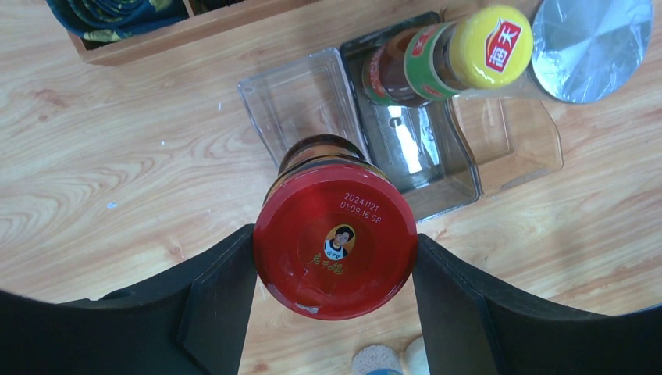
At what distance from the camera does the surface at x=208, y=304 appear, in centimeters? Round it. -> 8 cm from the camera.
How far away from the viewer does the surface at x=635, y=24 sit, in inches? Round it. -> Close to 7 in.
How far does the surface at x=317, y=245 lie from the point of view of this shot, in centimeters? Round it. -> That's 13 cm.
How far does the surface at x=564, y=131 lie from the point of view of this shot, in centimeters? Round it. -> 36 cm, roughly.
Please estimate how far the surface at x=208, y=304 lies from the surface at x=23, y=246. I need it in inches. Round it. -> It's about 15 in.
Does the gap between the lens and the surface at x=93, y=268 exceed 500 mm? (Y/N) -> N.
